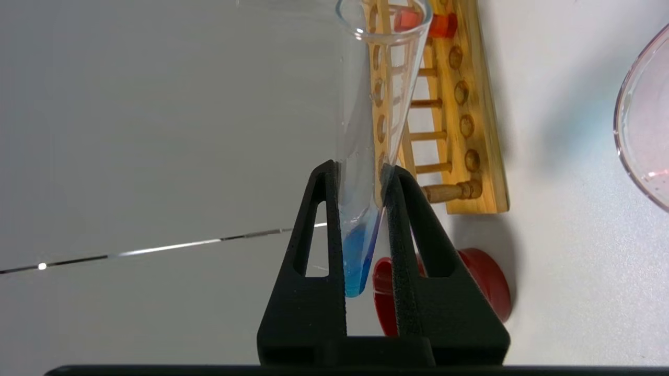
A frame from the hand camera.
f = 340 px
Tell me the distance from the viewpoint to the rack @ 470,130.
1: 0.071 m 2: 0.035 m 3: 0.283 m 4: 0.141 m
3: 0.283 m
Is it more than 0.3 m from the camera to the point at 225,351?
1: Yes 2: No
1: Yes
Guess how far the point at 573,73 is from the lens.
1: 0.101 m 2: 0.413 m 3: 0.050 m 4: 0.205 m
4: 0.205 m
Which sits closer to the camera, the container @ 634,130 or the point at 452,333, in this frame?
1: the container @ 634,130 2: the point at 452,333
2: the point at 452,333
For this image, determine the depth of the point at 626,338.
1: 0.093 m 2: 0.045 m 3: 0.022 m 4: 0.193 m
4: 0.193 m
